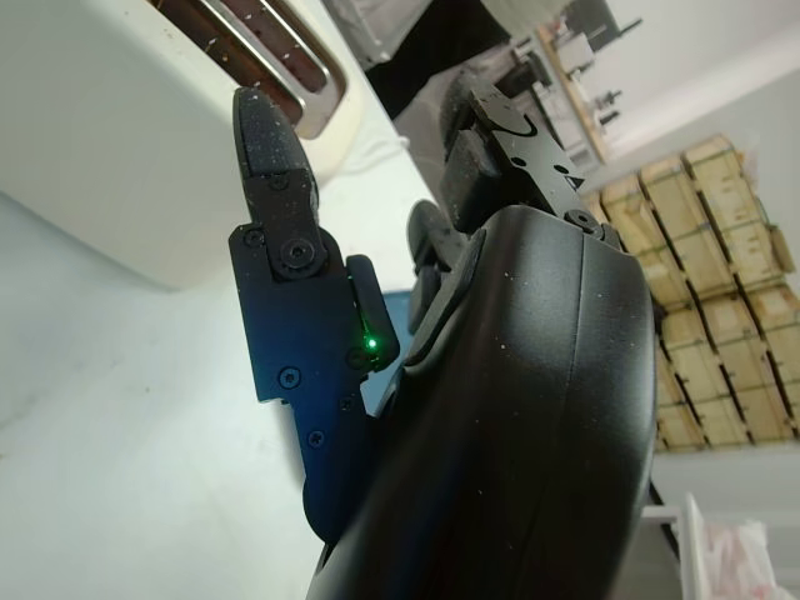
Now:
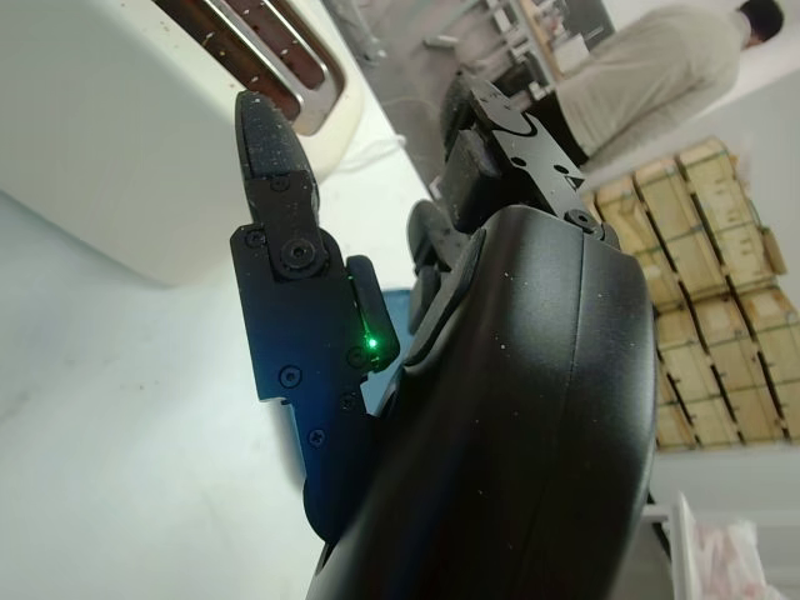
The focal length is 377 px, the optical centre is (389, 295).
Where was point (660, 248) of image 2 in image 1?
[667, 246]
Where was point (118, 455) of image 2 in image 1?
[124, 457]
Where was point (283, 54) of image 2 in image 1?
[285, 58]
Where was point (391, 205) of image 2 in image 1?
[394, 206]
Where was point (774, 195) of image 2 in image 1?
[781, 193]
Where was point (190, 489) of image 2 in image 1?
[196, 490]
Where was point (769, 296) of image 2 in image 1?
[777, 295]
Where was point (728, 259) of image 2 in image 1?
[735, 257]
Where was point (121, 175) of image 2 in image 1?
[126, 180]
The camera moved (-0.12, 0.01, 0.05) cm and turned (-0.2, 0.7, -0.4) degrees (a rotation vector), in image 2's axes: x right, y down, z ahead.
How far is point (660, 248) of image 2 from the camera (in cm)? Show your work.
Match in image 1: (667, 246)
Lens distortion: small
Without the rotation = (667, 246) rotated by (0.2, -0.7, 0.4) degrees = (660, 247)
Shift in y = 247 - 248 = -1 px, too small to triangulate
Depth ≈ 286.3 cm
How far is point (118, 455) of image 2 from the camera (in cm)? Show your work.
Match in image 1: (124, 457)
Lens distortion: small
Without the rotation = (124, 457) rotated by (0.2, -0.7, 0.4) degrees = (116, 455)
Shift in x = 116 - 118 = -2 px, too small to triangulate
Depth ≈ 21.3 cm
